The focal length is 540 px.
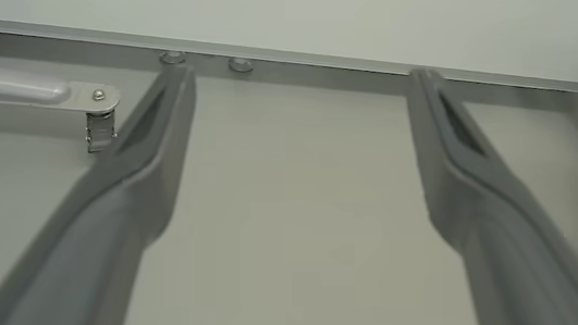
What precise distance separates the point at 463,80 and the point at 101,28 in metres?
0.51

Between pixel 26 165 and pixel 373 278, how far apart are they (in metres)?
0.40

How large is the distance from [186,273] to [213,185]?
114 mm

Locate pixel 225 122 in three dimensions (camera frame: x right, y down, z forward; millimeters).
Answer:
(-83, -54, 709)

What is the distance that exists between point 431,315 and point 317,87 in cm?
34.9

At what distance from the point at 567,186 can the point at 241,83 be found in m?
0.47

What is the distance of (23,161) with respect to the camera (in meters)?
0.61

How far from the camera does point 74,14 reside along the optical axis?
63.8 centimetres

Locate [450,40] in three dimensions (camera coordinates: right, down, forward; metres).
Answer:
(0.220, -0.165, 0.711)

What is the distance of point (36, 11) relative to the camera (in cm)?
62.9

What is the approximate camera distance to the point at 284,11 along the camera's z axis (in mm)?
657

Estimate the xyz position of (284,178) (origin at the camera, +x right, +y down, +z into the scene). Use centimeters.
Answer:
(-0.5, 1.8, 66.6)

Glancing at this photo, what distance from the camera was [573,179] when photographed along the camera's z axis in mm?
751

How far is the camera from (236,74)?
776mm

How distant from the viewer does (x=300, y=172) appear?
677 mm

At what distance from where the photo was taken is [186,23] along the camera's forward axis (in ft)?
2.17

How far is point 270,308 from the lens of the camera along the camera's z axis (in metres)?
0.56

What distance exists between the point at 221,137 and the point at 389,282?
264 millimetres
